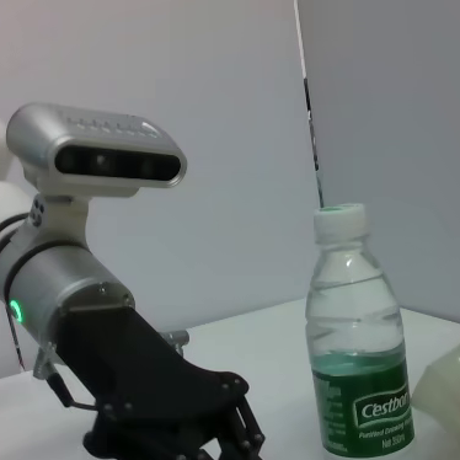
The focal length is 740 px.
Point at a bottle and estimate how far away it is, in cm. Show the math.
Pixel: (359, 370)
Endpoints: (308, 357), (404, 345)
Size in the image = √((404 − 308)² + (357 − 345)²) = 97 px
Real size ≈ 5.8 cm
Depth = focal length × real size ÷ size in the image = 740 × 5.8 ÷ 97 = 44.2 cm
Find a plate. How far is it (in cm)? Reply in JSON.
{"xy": [459, 383], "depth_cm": 51.3}
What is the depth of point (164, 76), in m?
0.869
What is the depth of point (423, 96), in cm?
75.2
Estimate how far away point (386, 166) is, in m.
0.834
